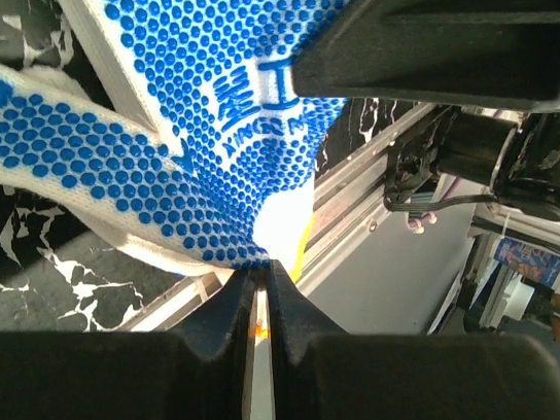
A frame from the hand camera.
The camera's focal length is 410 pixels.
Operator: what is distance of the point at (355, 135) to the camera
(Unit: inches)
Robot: The camera is 11.2 in from the point at (355, 135).
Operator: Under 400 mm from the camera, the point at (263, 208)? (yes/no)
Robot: Yes.
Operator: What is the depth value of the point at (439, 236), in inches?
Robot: Maybe 22.6 in.
